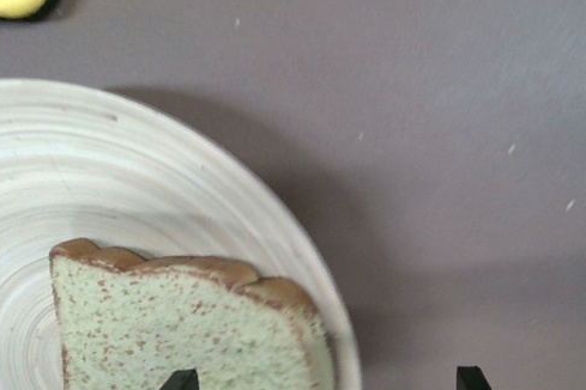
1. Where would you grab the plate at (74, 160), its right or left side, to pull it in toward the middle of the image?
right
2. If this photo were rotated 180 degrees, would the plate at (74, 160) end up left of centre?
no
